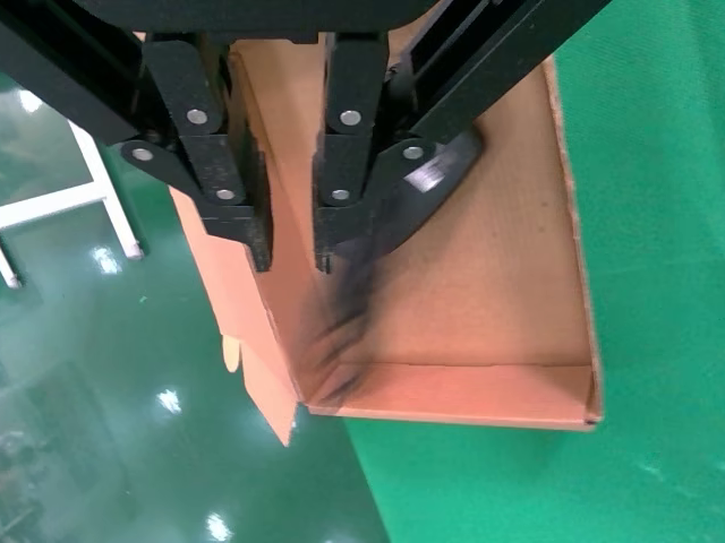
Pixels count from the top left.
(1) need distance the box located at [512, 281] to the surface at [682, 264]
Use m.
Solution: 0.090 metres
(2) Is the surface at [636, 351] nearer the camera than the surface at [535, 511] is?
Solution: Yes
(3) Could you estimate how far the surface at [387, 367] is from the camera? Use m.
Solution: 0.382 metres
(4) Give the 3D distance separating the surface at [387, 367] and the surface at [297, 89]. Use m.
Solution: 0.211 metres
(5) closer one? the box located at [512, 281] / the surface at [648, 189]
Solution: The surface at [648, 189]
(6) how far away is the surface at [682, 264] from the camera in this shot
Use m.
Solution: 0.286 metres
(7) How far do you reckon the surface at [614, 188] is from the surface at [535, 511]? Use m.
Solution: 0.267 metres
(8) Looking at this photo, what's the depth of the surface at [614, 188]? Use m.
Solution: 0.285 metres
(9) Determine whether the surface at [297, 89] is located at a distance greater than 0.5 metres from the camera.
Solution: No
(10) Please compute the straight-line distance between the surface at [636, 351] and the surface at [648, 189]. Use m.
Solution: 0.102 metres
